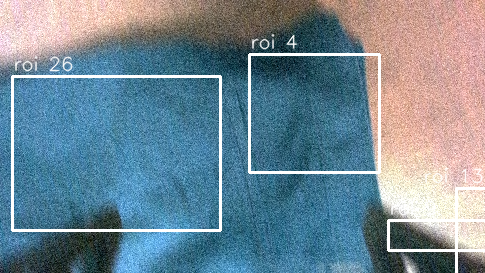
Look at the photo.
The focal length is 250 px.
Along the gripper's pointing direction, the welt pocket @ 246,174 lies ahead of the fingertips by 12.4 centimeters.
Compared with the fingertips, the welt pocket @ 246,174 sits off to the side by 0.5 centimeters to the right.
